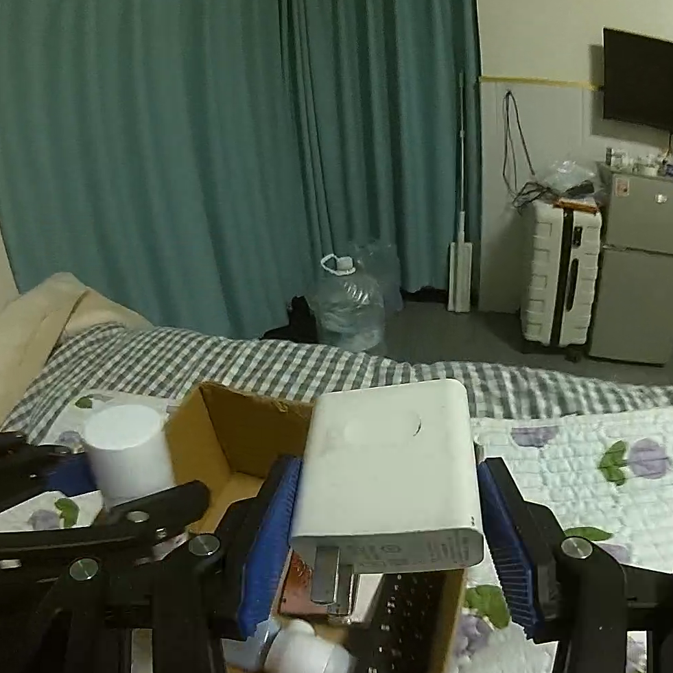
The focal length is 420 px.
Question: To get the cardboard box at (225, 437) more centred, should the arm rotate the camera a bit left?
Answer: yes

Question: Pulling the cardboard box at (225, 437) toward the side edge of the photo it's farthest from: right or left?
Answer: right

